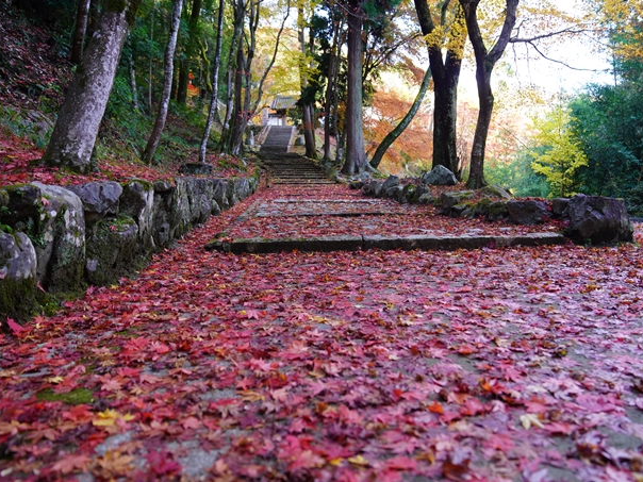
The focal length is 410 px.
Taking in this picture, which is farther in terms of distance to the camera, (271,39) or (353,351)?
(271,39)

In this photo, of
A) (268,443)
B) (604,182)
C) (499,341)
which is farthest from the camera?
(604,182)

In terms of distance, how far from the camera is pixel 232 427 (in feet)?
5.90

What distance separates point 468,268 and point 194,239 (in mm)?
4232

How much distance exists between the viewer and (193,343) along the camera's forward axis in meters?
2.70

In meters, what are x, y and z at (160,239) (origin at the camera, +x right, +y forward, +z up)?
(-2.13, 5.45, 0.01)

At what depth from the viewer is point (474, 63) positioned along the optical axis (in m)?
13.3

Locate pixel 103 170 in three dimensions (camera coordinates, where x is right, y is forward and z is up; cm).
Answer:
(-271, 517, 88)

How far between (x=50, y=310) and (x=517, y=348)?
3.34m

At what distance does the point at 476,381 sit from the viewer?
215cm

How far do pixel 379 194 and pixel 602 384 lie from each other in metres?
11.5

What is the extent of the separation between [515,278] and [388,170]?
3048cm

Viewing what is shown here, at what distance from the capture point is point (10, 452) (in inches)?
64.1

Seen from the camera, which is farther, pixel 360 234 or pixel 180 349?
pixel 360 234

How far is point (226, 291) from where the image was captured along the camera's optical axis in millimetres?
3998

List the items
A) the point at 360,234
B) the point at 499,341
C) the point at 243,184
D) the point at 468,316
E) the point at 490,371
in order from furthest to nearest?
the point at 243,184 > the point at 360,234 > the point at 468,316 > the point at 499,341 > the point at 490,371

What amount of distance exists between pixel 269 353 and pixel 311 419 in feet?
2.50

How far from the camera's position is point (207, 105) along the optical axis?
80.5 feet

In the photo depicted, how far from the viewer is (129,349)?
2592 millimetres

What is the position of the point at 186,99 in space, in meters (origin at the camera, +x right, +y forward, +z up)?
(-7.43, 22.76, 7.83)

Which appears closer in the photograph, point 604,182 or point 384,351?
point 384,351

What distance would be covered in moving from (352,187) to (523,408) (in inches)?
557

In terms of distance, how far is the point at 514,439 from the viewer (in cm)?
166
